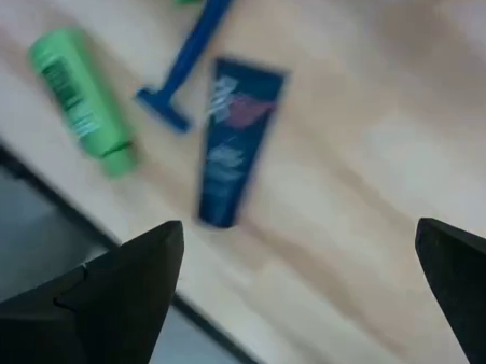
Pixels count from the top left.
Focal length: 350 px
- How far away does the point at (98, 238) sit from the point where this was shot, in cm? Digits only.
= 32.1
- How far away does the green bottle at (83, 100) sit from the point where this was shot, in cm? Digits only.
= 23.5
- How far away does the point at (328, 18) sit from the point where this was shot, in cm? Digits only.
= 18.0
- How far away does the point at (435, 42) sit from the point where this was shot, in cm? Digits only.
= 16.4
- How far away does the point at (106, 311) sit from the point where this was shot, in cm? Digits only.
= 7.0
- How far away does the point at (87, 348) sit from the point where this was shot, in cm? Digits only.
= 6.5
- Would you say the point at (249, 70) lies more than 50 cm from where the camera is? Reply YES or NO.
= NO
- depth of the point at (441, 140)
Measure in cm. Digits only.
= 18.0
